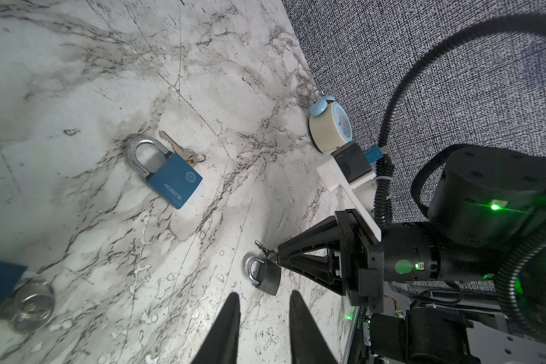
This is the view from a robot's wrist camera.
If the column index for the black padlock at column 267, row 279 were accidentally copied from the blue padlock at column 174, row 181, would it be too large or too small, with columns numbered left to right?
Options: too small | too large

too small

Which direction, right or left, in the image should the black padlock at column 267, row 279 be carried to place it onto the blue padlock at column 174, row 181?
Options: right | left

left

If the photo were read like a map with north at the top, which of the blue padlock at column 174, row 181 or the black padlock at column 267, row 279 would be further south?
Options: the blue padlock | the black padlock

the black padlock

